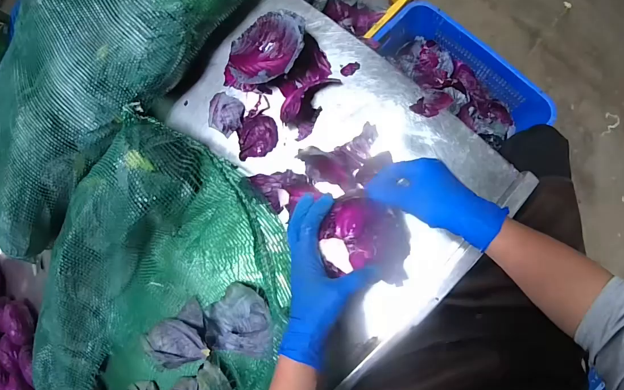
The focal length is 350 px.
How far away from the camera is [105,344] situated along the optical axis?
46.2 centimetres

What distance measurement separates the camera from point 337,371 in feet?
1.547

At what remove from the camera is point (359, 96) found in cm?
49.7

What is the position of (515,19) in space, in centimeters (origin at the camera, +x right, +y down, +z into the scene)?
(87.9, -81.0, 124.2)

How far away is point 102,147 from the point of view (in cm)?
48.7

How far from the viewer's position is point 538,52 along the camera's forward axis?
48.01 inches

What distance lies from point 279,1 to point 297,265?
1.433 ft

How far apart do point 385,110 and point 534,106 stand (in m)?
0.828

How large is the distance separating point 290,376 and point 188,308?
25.3 centimetres

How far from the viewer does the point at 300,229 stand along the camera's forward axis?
0.389m

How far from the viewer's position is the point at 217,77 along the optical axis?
1.838 feet

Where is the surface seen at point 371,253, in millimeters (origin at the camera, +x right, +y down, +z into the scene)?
(64, 64, 374)

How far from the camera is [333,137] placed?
498 mm

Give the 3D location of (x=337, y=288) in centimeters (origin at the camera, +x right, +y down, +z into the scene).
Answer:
(2.5, 9.9, 36.2)

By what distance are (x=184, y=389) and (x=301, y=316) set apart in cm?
35.4

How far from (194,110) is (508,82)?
1006 mm

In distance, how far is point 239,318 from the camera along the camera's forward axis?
0.516 meters
